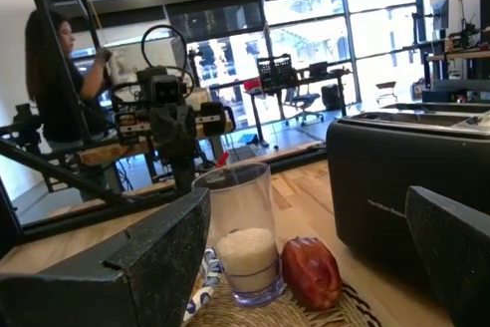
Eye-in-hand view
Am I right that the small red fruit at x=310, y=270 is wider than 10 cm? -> No
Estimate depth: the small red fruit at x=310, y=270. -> Its depth is about 323 mm.
